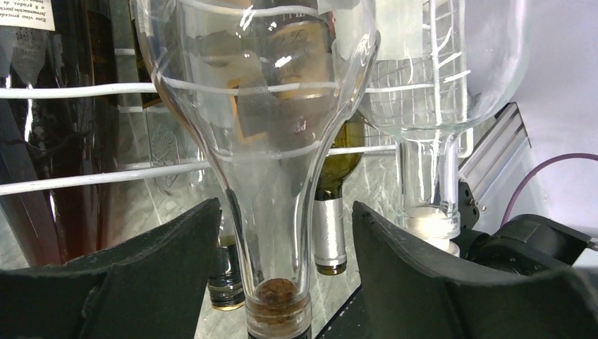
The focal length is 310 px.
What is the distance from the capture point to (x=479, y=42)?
13.5cm

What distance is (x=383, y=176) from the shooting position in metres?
0.361

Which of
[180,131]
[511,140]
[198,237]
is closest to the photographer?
[198,237]

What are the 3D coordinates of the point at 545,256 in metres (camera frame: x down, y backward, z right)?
(0.078, -0.275, 0.226)

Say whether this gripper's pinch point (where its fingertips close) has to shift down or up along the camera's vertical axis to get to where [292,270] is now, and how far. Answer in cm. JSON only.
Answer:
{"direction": "down", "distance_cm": 2.5}

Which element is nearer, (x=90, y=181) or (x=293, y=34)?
(x=293, y=34)

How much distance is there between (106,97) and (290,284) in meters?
0.148

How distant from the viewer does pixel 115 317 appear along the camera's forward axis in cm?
6.4

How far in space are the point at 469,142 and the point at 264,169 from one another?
0.427ft

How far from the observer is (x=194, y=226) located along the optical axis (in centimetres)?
11.0

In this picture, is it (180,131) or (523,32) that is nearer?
(523,32)

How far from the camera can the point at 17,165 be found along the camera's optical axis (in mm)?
155

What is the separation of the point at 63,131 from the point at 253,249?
123 mm

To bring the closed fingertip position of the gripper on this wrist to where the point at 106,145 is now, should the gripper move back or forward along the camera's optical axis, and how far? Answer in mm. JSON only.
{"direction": "forward", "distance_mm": 31}

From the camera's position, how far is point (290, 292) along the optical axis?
128 mm

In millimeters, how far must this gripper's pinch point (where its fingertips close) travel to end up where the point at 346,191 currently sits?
194

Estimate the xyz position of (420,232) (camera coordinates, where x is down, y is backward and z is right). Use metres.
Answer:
(0.033, -0.163, 0.066)

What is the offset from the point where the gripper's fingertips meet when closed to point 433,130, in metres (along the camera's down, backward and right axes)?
(-0.038, -0.004, 0.074)

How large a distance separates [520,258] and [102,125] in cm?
35.4

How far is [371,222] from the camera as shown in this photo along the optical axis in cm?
11.1

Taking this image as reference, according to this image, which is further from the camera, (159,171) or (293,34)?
(159,171)

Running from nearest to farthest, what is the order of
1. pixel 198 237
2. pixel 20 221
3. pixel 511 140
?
pixel 198 237, pixel 20 221, pixel 511 140

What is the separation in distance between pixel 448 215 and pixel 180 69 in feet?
0.485

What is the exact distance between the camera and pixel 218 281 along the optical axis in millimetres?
211

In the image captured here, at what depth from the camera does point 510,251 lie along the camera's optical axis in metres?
0.287

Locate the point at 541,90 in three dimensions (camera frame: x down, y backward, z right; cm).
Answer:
(-12.5, -46.3, 37.4)

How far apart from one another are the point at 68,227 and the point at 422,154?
20.1 cm
